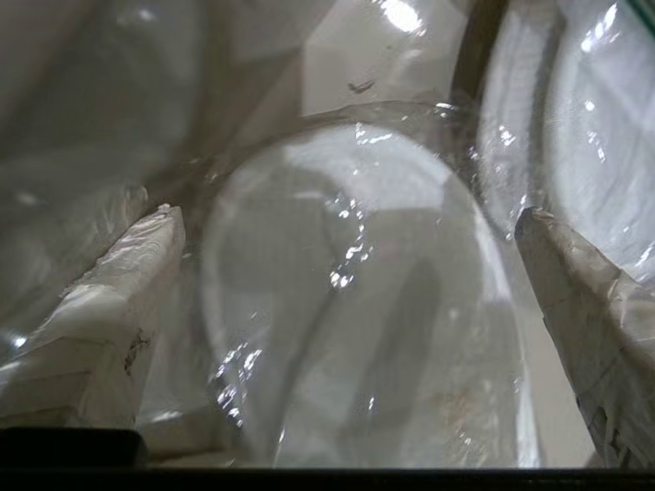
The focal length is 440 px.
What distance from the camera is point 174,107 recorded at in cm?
30.9

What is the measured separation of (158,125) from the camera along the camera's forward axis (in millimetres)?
309

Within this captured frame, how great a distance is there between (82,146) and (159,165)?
51 mm

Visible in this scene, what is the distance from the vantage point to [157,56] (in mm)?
298

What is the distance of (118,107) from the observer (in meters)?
0.297

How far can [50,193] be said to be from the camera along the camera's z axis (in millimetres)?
289

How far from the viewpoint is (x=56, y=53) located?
0.275 metres

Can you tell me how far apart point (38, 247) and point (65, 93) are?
0.105m

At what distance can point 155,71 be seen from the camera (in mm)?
300

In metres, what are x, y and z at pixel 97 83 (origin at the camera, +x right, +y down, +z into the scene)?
(-0.155, -0.109, 0.289)

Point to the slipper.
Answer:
(354,273)

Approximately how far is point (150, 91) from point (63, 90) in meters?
0.054

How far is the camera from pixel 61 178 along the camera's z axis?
0.958 ft

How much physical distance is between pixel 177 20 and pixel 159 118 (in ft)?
0.218

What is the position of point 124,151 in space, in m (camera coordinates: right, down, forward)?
(-0.143, -0.066, 0.304)
